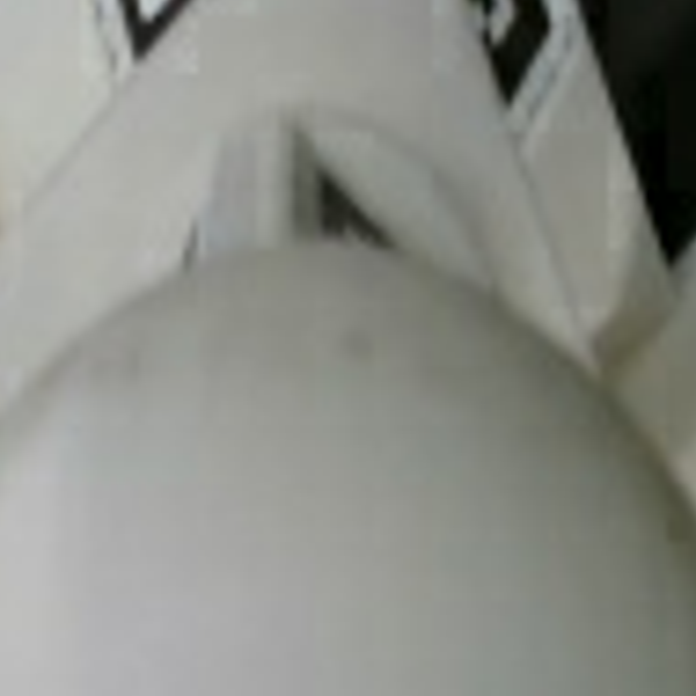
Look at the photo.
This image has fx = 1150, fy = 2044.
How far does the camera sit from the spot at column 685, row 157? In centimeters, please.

18.9

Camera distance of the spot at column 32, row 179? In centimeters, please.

16.9

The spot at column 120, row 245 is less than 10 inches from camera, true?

Yes.

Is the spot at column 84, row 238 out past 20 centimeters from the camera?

No.

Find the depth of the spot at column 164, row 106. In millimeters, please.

117

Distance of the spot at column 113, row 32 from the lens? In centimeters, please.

15.8

